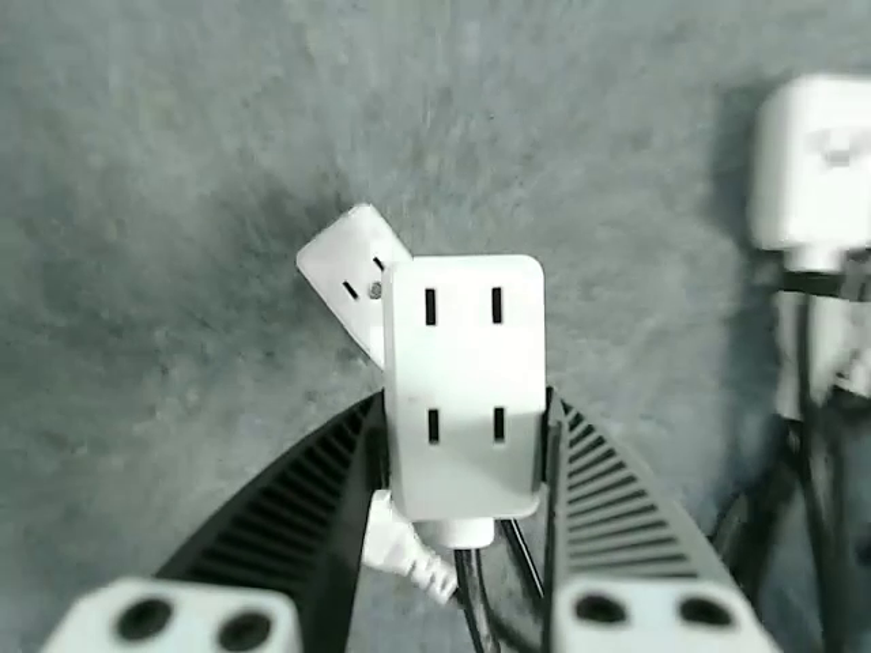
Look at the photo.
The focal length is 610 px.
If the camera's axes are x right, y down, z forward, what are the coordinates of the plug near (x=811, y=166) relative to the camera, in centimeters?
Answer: (10.5, -4.5, 17.1)
